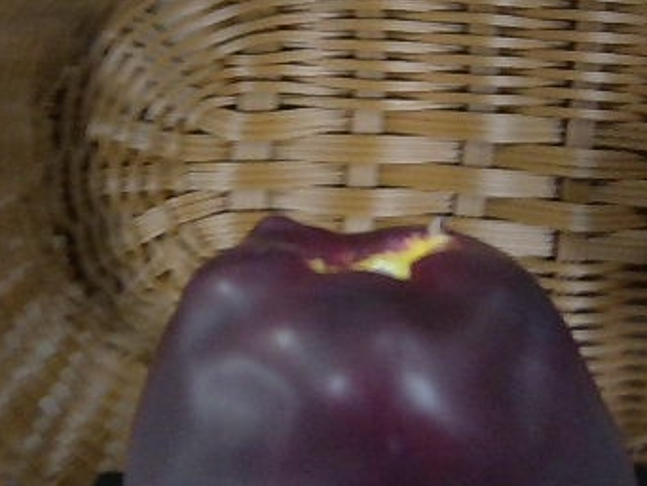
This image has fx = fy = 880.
What depth does the camera see the maroon apple at [386, 467] at in inches? Roughly is fine. Answer "N/A" if you can't see it.
5 inches.

Taking the surface at [562, 386] as the closer one, how much farther is the surface at [536, 48] in inches? Roughly is fine.
5 inches.

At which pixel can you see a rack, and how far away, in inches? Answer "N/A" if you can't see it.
N/A

Point to the basket floor. Answer "N/A" if you can't see it.
[319, 107]

Is the camera more than 20 inches away from the surface at [604, 217]? Reply YES or NO.
NO.

